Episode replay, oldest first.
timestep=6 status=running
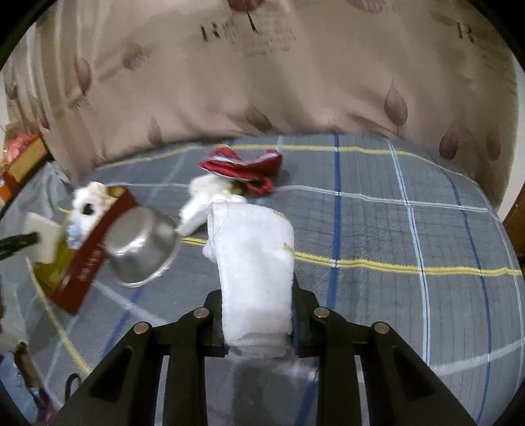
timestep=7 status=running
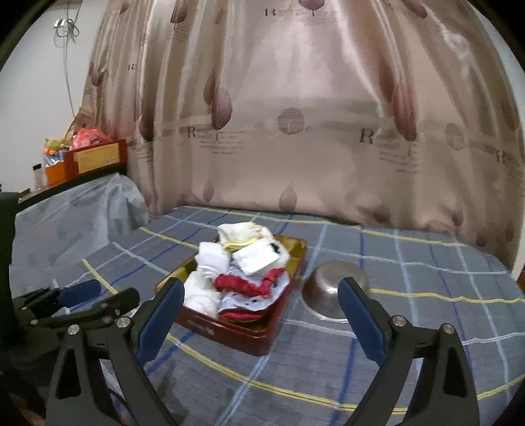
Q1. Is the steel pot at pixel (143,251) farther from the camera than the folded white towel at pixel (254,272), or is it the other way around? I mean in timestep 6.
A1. steel pot

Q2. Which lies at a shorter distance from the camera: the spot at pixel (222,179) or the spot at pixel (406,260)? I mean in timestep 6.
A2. spot at pixel (406,260)

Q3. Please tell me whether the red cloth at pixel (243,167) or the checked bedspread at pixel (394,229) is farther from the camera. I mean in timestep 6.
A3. red cloth

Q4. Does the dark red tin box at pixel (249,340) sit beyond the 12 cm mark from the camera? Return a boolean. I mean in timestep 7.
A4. true

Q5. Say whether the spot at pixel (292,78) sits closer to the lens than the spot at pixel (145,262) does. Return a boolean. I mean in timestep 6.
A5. false

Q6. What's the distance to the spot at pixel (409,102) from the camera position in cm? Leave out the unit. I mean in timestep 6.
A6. 25.8

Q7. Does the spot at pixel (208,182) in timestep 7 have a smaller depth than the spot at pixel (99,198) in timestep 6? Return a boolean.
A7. false

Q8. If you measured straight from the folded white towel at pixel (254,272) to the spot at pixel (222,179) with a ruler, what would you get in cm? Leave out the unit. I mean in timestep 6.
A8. 20.3

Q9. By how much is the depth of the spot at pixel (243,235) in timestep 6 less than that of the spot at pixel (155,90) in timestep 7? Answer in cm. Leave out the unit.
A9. 45.8

